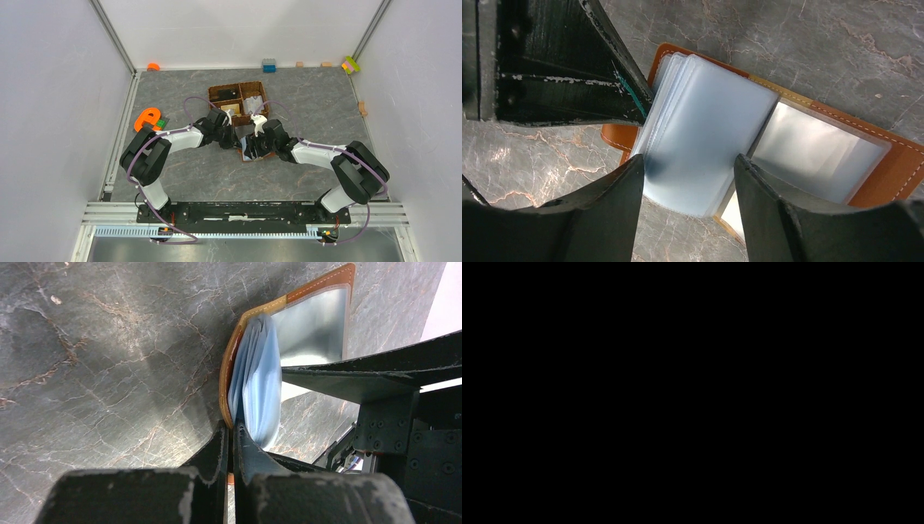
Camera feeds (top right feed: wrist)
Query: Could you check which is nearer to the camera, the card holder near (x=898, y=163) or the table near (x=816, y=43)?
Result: It looks like the card holder is nearer.
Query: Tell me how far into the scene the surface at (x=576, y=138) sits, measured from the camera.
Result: It's 0.210 meters away.
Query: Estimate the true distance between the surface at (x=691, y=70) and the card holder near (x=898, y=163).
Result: ~0.120 meters
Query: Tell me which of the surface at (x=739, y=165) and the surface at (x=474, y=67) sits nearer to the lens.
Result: The surface at (x=474, y=67) is the nearer one.
